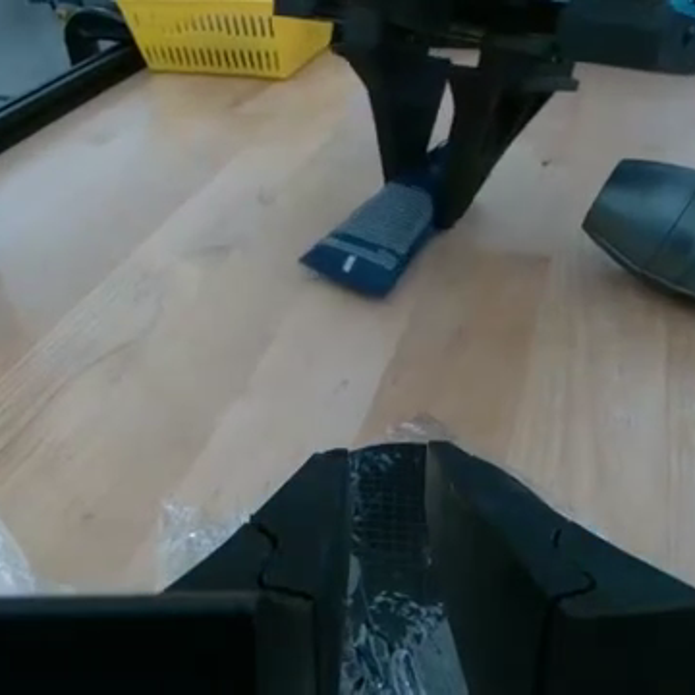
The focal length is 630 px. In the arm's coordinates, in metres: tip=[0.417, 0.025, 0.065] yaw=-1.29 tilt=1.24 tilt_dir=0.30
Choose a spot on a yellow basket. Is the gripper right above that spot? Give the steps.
Yellow basket: pixel (195, 37)
Spot straight below the gripper: (377, 636)
Error right in the image: about -0.108 m
Error up in the image: about 0.436 m
Image right, in the arm's axes = (cos(yaw), sin(yaw)) = (cos(-1.29), sin(-1.29)) = (0.277, -0.961)
Image up, in the arm's axes = (-sin(yaw), cos(yaw)) = (0.961, 0.277)
Move = error right * image right + error up * image up = -0.108 * (0.277, -0.961) + 0.436 * (0.961, 0.277) = (0.389, 0.225) m
Goal = tip + move = (0.417, 0.025) + (0.389, 0.225) = (0.806, 0.250) m
Length of the move = sqrt(0.389^2 + 0.225^2) = 0.449 m
Lined up (within 0.02 m)? 0.449 >= 0.02, so no
